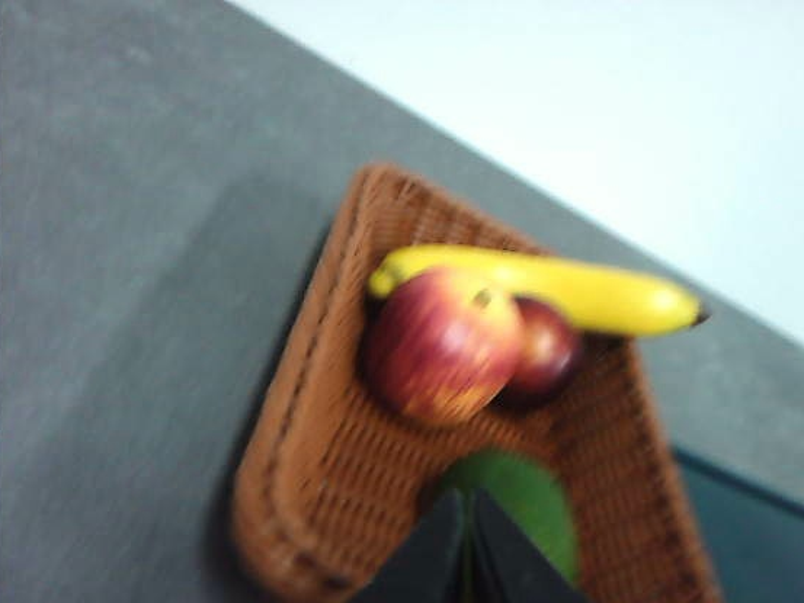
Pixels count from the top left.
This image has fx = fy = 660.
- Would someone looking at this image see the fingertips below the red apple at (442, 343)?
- yes
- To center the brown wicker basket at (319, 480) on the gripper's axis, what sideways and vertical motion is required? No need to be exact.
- left 0.06 metres / down 0.07 metres
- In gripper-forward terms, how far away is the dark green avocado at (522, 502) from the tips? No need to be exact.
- 0.11 metres
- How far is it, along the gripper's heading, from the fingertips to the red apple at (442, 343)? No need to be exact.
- 0.17 metres
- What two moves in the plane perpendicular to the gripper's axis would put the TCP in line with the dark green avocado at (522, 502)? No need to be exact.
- right 0.02 metres / down 0.07 metres
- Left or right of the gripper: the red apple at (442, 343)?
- left
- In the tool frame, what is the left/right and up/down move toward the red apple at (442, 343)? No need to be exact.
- left 0.01 metres / down 0.03 metres
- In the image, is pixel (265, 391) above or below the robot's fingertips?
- above
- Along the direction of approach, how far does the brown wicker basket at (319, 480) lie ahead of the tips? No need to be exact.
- 0.13 metres
